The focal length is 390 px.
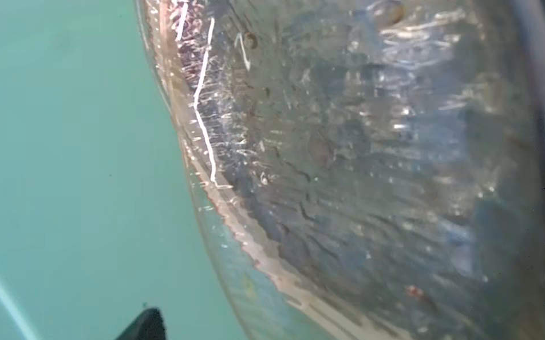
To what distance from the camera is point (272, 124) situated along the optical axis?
111mm

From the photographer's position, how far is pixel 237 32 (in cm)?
10.6

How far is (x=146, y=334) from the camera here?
0.091 meters

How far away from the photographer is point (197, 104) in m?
0.133

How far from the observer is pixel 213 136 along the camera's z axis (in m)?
0.133

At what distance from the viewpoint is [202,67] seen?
0.123 m

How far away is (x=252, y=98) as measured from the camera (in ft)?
0.371

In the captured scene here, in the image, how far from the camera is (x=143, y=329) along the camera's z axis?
0.297 ft
